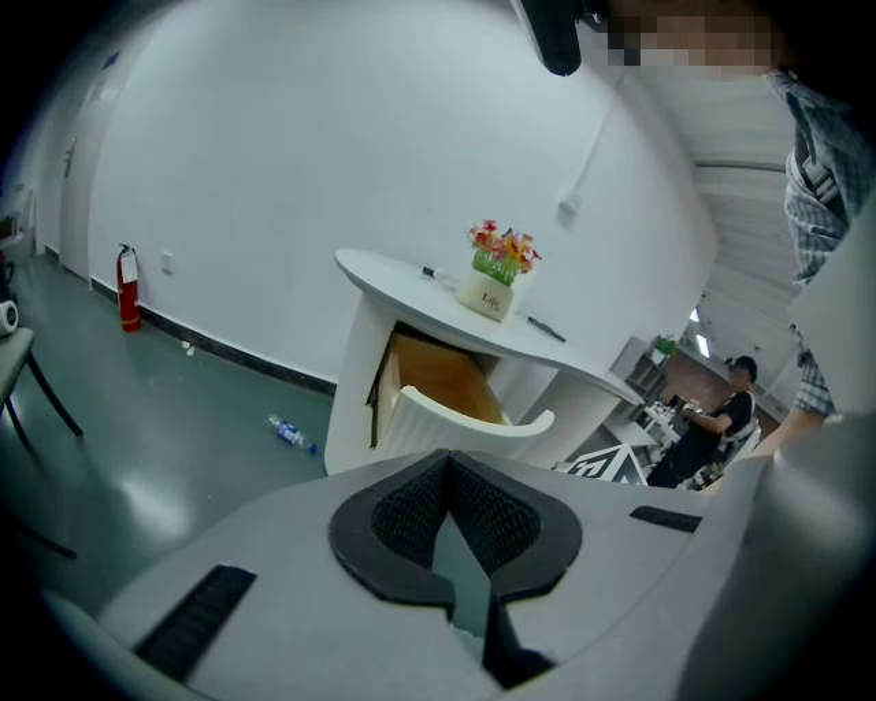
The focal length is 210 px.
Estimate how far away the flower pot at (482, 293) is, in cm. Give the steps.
Physical span ≈ 11.6 cm
Opposite edges: (462, 283), (510, 307)
Apparent span = √((510 − 462)² + (307 − 283)²) = 54 px
Distance = focal length × physical span / apparent span = 210 × 11.6 / 54 = 45.1 cm
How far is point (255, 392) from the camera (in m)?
0.742
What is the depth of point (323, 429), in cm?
78.4
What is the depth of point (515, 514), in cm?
6.1
